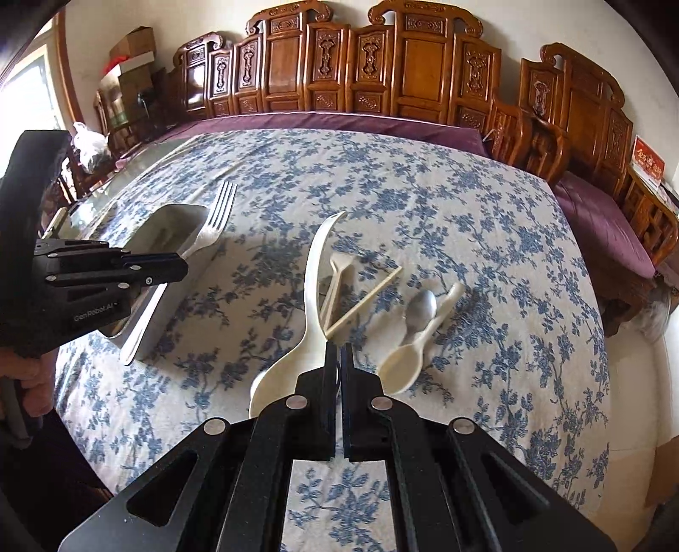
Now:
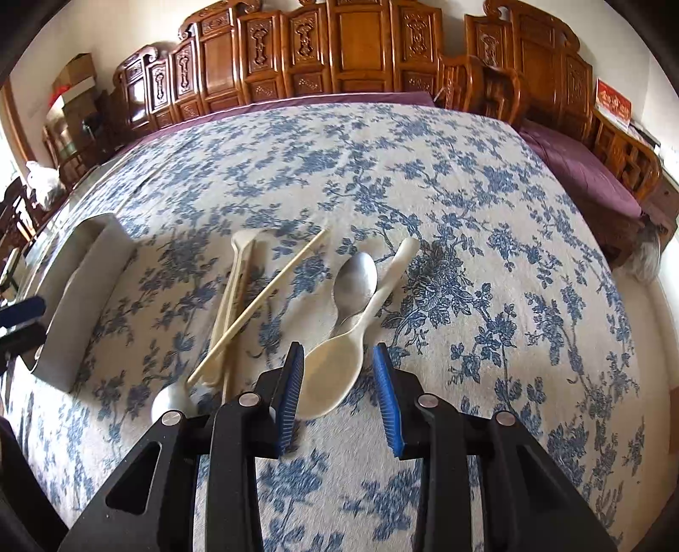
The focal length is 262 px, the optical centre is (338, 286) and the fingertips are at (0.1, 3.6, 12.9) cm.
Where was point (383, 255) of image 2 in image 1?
[439, 292]
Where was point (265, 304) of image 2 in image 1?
[355, 315]
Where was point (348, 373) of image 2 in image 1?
[412, 370]
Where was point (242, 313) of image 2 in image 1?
[340, 319]
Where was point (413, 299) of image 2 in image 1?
[455, 327]
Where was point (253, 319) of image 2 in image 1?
[347, 324]
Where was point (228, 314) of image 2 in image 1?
[327, 317]
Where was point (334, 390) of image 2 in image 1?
[403, 380]
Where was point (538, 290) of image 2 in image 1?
[541, 334]
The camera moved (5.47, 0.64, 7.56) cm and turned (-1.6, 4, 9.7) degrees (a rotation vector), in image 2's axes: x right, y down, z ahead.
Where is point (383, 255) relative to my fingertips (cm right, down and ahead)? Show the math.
Same point in image 1: (439, 292)
Lens distortion: too large to triangulate
Depth by eye ~ 20.2 cm
Right of the camera ~ 3.6 cm
Down from the camera ~ -2.5 cm
Offset = (right, down, depth) - fingertips = (3.6, -2.5, 20.2) - (0.1, 3.6, 12.9) = (3.5, -6.1, 7.3) cm
Between the fingers? no
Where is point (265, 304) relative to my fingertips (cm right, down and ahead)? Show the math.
Same point in image 1: (355, 315)
Lens distortion: small
With the camera's turn undone = (355, 315) rotated by (1.6, -4, -9.7) degrees = (341, 306)
Disparity in x = 341 - 265 = 76 px
Pixels from centre = 341 - 338 = 3 px
Depth = (focal length * move right - pixels from centre * move ahead) / disparity = (262 * 5.47 - 3 * 7.56) / 76 = (1433.14 - 22.68) / 76 = 1410.46 / 76 = 18.6 cm
Right of the camera = (x - centre x) * depth / focal length = (265 - 338) * 18.6 / 262 = -5.2 cm
Down from the camera = (y - centre y) * depth / focal length = (304 - 286) * 18.6 / 262 = 1.3 cm
Offset = (right, down, depth) - fingertips = (-5.2, 1.3, 18.6) - (0.1, 3.6, 12.9) = (-5.3, -2.3, 5.7) cm
Between the fingers? no
